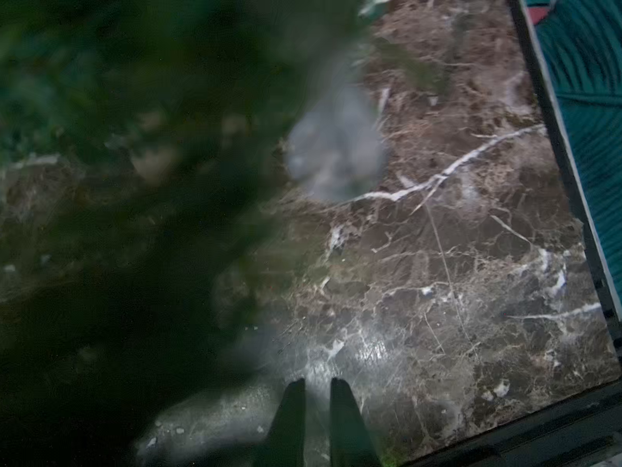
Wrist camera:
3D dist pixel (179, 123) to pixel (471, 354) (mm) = 326
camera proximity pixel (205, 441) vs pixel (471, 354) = pixel (205, 441)
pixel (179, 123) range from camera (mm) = 236
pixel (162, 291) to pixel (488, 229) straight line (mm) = 297
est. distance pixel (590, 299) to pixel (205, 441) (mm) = 337
